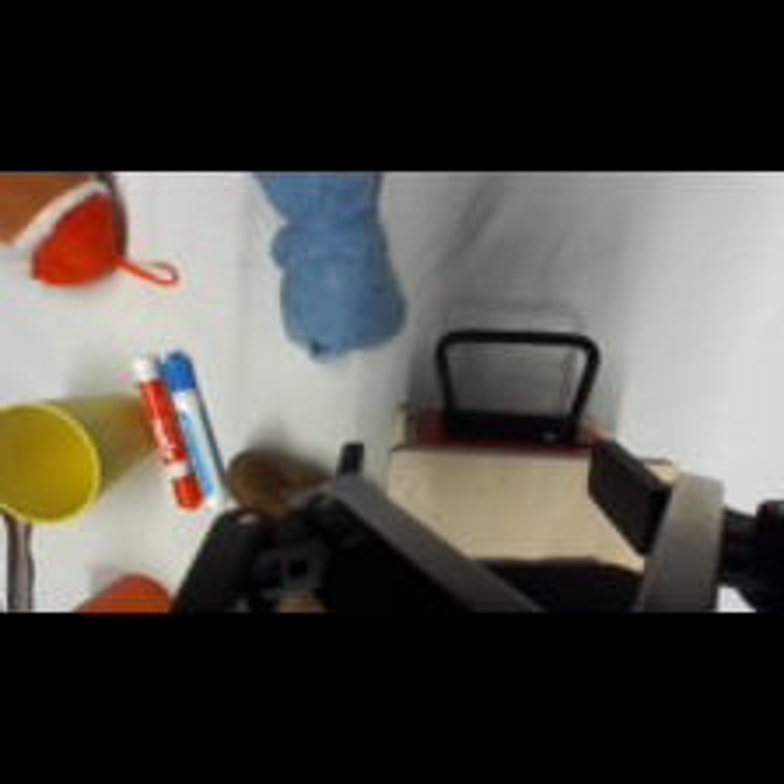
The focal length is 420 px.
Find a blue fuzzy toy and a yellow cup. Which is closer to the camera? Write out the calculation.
Blue fuzzy toy: at (341, 295), depth ≈ 26.2 cm
Yellow cup: at (57, 460), depth ≈ 30.8 cm
Compare the depths: 26.2 < 30.8
Closer: blue fuzzy toy
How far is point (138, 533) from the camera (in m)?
0.35
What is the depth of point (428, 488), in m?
0.22
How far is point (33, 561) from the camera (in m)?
0.36
